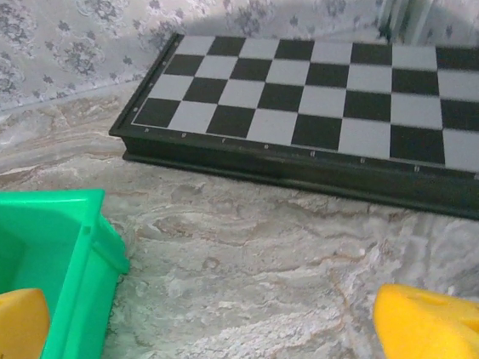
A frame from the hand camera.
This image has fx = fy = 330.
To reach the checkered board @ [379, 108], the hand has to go right.
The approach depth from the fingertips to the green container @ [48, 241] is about 7.5 in.
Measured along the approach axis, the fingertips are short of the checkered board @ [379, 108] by 8.9 in.
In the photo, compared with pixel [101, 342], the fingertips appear higher.
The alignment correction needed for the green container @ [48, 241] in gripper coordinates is 6.0 in to the left and 4.6 in down.
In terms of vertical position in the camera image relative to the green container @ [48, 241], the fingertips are further down.
